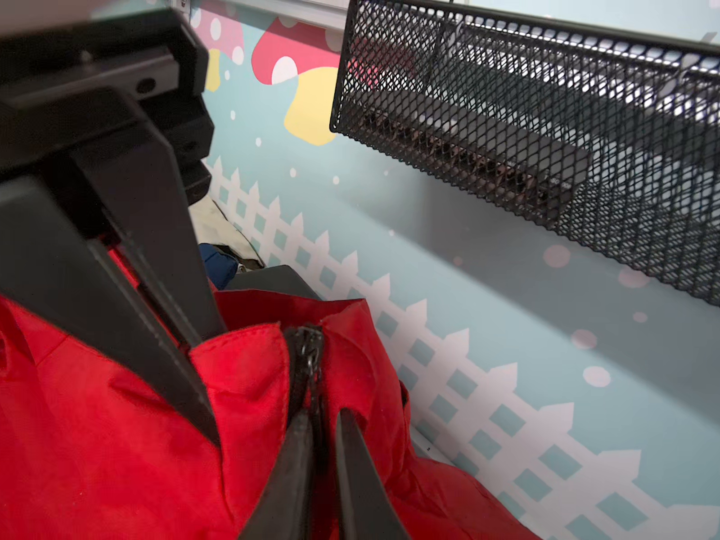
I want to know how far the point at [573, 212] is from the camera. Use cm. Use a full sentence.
Relative to the camera, the point at [573, 212] sits at a depth of 17.3 centimetres.
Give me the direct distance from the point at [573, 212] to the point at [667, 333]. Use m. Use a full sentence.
The real-world distance between the point at [573, 212] and the point at [667, 333] is approximately 0.223 metres.
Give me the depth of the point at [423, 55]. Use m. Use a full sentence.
The range from the camera to the point at [423, 55] is 0.184 metres.
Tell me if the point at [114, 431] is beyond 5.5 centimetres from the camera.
Yep
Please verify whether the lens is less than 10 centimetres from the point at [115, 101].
Yep
